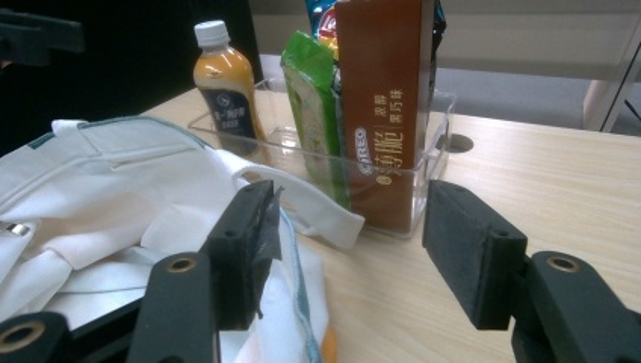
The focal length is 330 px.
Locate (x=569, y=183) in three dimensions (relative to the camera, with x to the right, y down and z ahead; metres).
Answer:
(0.256, 0.002, 0.335)

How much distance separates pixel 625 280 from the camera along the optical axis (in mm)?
241

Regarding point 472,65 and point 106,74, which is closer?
point 106,74

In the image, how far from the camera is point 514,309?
0.066 m

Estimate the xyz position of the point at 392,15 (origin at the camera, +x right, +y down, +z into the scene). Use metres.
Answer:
(0.043, -0.098, 0.193)

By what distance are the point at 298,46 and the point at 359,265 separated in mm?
201

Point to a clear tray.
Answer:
(439,136)

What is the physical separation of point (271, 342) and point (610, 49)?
5.145ft

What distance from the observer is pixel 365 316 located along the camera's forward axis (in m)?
0.243

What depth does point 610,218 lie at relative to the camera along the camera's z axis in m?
0.293

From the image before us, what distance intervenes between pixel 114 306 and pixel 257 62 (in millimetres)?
1393

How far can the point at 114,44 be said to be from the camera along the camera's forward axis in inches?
46.63

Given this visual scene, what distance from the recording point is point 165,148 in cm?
23.5

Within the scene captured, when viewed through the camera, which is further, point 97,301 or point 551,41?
point 551,41

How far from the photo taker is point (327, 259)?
29.0cm

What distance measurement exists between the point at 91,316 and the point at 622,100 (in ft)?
5.486

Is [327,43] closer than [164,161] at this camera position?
No

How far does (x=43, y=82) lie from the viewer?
103.5 cm
